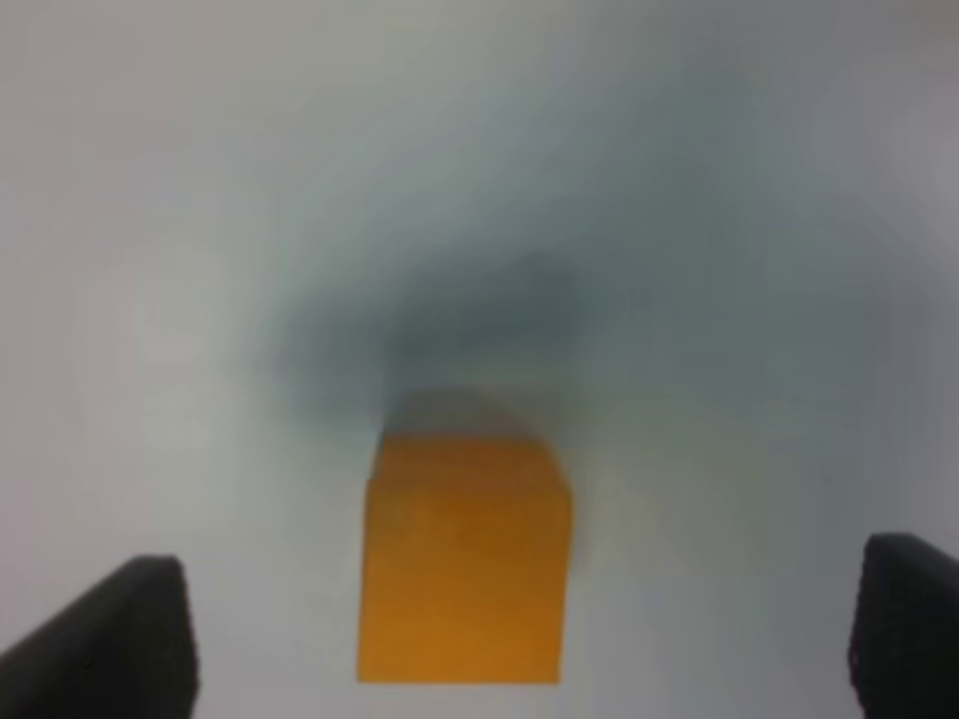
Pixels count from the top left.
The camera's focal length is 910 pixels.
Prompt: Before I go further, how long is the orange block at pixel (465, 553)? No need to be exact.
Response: 5cm

